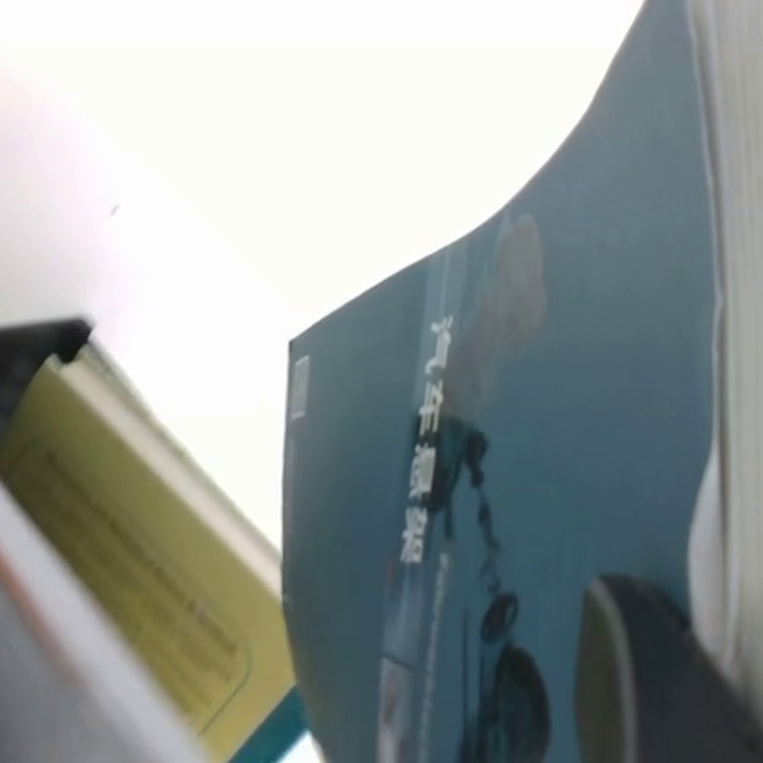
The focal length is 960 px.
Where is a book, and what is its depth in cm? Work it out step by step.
Position in the image: (183, 573)
Edge pixels: (103, 606), (233, 506)
Size in the image = sqrt((233 - 103)^2 + (606 - 506)^2) = 164 px
Real size ≈ 7.3 cm
Distance = focal length * real size / size in the image = 960 * 7.3 / 164 = 42.7 cm
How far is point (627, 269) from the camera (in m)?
0.127
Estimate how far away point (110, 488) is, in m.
0.421
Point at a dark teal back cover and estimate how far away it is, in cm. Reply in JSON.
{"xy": [498, 449], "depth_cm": 15.6}
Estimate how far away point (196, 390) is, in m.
0.568
